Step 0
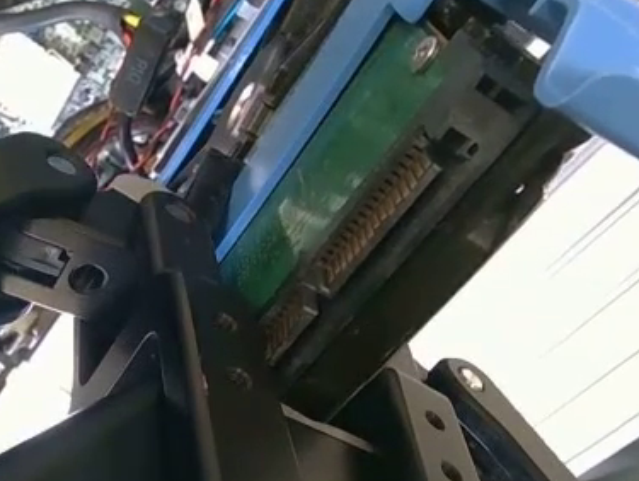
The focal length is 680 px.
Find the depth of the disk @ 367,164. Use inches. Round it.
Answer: 4
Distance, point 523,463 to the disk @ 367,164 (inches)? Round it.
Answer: 2
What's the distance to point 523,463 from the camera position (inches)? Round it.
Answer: 4
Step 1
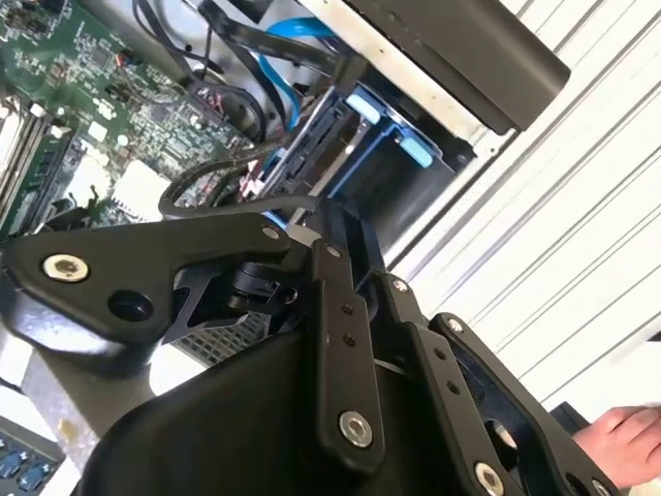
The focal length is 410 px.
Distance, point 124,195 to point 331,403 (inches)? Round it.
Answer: 13
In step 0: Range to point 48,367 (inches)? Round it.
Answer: 11
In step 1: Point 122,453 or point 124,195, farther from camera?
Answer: point 124,195
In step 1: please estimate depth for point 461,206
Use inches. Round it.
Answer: 14
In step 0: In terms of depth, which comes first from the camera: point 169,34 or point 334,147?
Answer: point 334,147
